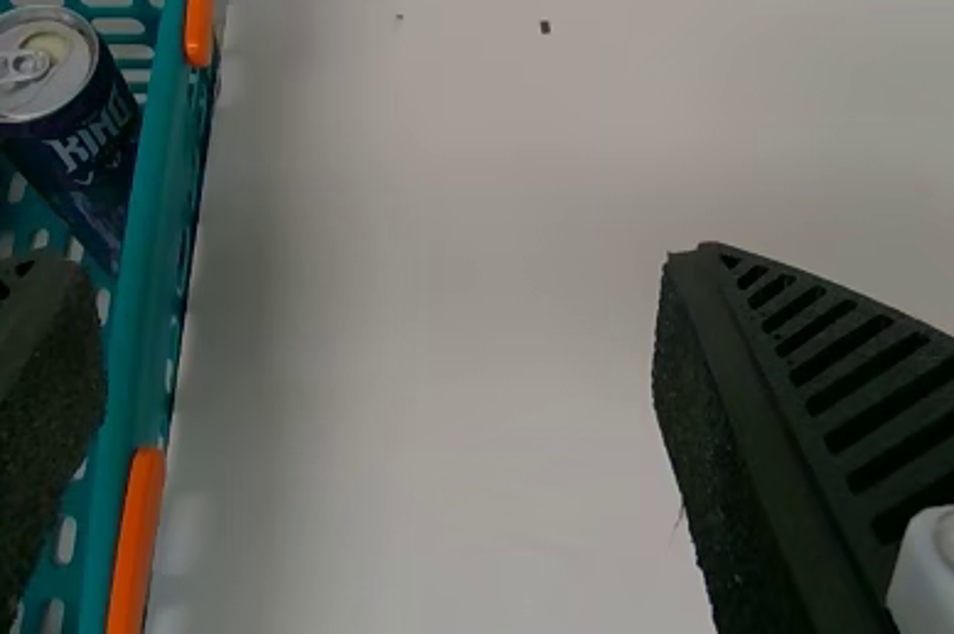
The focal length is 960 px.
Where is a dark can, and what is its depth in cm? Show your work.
Location: (40, 84)
Edges: (21, 171), (125, 84)
Span in pixels = √((125 - 21)² + (171 - 84)²) = 136 px
Physical span ≈ 5.3 cm
Depth = focal length × physical span / span in pixels = 960 × 5.3 / 136 = 37.4 cm
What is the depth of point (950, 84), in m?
0.364
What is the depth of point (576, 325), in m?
0.326
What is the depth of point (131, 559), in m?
0.233
